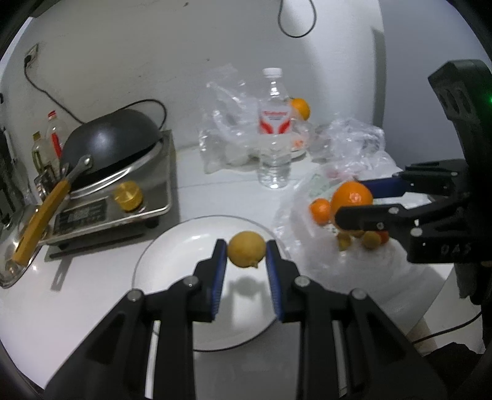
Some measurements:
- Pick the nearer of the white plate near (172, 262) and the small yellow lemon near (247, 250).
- The small yellow lemon.
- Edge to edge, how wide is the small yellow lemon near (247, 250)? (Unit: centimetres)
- About 2.4 cm.
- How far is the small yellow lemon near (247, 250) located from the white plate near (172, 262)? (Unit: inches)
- About 6.0 in.
